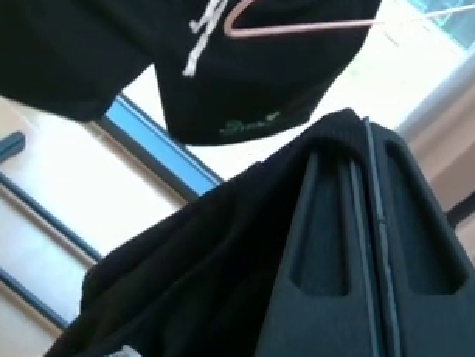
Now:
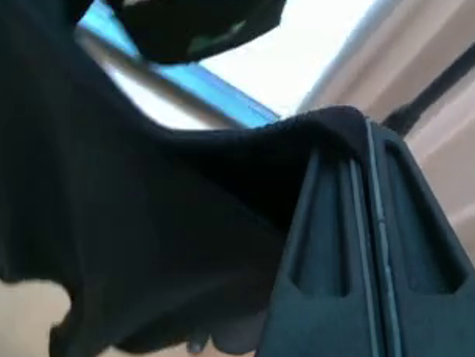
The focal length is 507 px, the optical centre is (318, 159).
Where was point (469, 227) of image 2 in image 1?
out of view
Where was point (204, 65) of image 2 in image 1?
[213, 167]
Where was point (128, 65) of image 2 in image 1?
[138, 156]
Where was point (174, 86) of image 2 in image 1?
[181, 181]
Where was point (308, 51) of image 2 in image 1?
hidden
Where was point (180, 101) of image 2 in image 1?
[183, 198]
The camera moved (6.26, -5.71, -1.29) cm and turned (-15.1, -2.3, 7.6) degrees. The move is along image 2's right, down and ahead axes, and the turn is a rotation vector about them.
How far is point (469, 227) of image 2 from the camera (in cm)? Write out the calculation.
Match in image 1: out of view, so can't triangulate
Depth by eye: about 112.3 cm
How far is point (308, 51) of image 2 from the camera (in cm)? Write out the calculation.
Match in image 1: hidden, so can't triangulate
Depth by eye: about 123.5 cm
